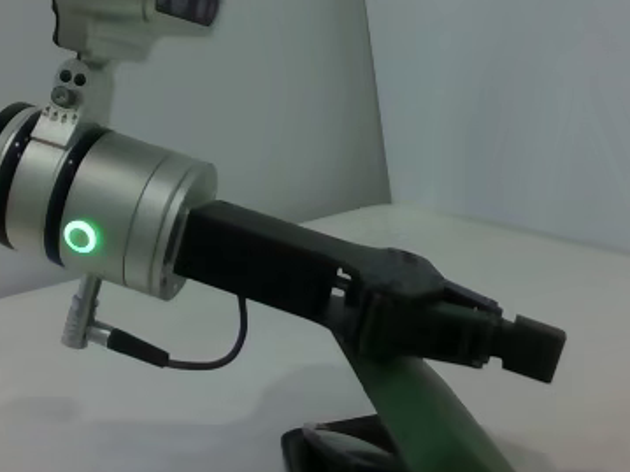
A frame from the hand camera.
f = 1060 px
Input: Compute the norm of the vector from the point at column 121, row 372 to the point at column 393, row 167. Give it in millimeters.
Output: around 397 mm
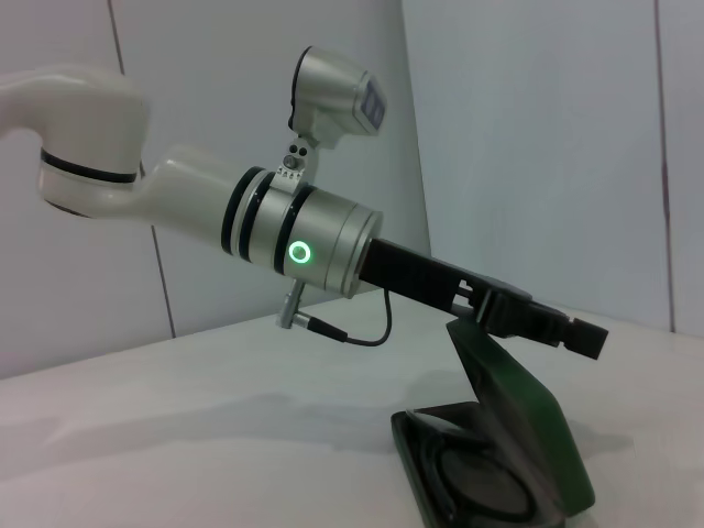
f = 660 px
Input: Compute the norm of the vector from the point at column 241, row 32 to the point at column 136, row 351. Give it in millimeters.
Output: around 404 mm
